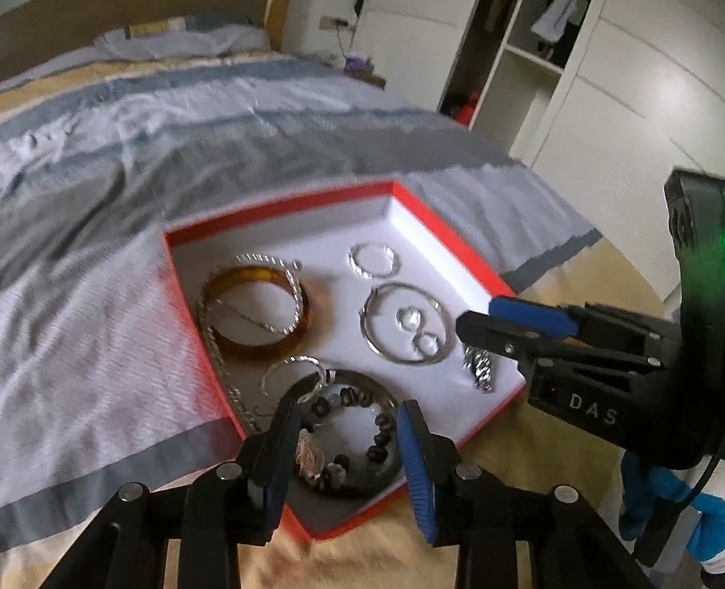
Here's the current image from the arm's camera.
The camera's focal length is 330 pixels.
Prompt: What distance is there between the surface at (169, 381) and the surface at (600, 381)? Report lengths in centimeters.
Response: 21.2

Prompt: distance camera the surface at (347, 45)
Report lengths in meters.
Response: 1.598

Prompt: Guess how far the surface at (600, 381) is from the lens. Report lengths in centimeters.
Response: 10.3

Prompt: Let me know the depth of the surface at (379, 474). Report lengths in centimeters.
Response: 16.0

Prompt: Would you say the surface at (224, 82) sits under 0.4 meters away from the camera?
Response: No

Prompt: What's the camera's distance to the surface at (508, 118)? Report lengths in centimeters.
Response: 146.4

